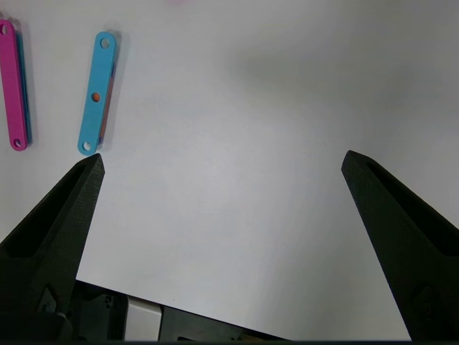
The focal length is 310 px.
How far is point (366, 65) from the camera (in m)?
0.26
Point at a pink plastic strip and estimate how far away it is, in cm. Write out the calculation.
Position in the image: (4, 28)
Edge pixels: (4, 19), (18, 150)
Span in pixels = √((18 - 4)² + (150 - 19)²) = 132 px
Physical span ≈ 12.9 cm
Distance = focal length · physical span / span in pixels = 310 · 12.9 / 132 = 30.3 cm
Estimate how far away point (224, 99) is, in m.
0.29
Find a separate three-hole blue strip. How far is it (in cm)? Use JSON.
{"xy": [102, 63], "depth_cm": 29.1}
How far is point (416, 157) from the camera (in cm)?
26.9
